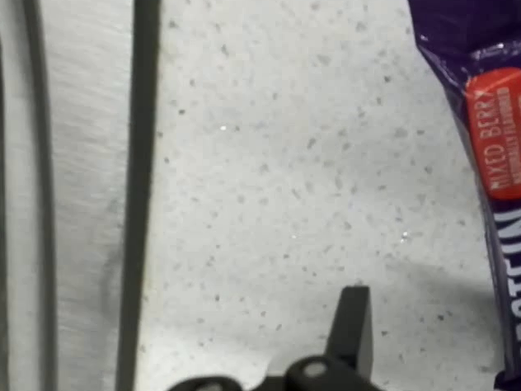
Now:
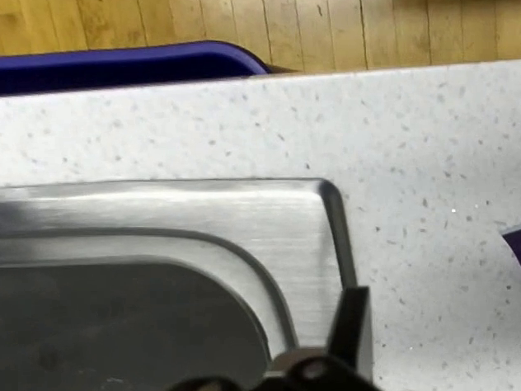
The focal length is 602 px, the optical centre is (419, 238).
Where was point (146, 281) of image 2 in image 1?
out of view
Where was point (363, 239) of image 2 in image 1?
out of view
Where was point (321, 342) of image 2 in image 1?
[83, 73]
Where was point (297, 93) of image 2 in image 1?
out of view
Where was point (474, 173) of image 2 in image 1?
out of view
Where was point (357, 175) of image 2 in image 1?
out of view
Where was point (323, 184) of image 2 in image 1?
out of view
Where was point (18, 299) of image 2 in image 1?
out of view
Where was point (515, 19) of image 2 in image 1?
out of view
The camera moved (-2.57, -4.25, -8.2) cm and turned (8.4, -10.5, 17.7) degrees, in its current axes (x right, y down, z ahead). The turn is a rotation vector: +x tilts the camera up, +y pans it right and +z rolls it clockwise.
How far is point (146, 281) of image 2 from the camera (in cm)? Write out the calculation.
Match in image 1: out of view, so can't triangulate
Depth ≈ 30.4 cm
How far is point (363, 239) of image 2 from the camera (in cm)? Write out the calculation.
Match in image 1: out of view, so can't triangulate
Depth ≈ 26.5 cm
